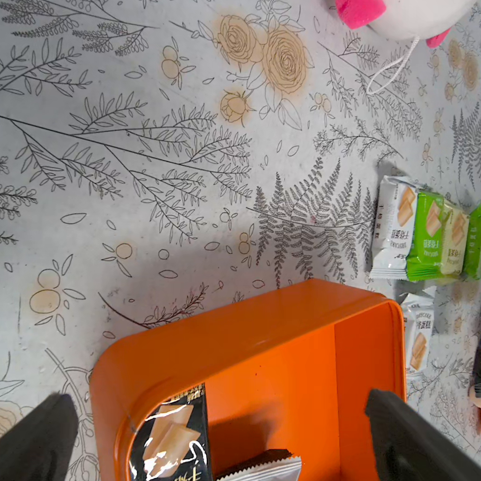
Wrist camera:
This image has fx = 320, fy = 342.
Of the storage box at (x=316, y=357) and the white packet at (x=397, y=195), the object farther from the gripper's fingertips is the white packet.
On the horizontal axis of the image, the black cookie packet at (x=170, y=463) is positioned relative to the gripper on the left.
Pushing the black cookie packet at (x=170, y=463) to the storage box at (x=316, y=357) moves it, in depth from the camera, farther
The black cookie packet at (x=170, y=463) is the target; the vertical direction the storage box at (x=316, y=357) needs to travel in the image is down.
